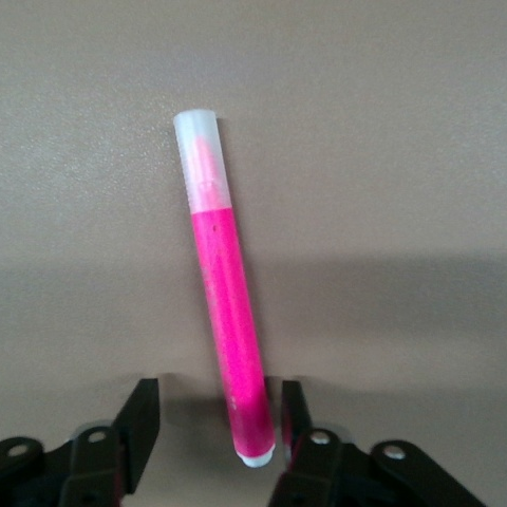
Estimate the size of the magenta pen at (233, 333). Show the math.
Physical size ≈ 13.1 cm
Opposite edges: (192, 110), (258, 466)
Size in the image = sqrt((258 - 192)^2 + (466 - 110)^2) = 362 px
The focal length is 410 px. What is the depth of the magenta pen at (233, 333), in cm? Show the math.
Distance = focal length * physical size / size in the image = 410 * 13.1 / 362 = 14.8 cm
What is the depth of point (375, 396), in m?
0.161
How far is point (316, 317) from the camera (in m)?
0.159
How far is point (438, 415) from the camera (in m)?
0.161
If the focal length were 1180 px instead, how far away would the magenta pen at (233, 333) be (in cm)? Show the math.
Distance = focal length * physical size / size in the image = 1180 * 13.1 / 362 = 42.7 cm
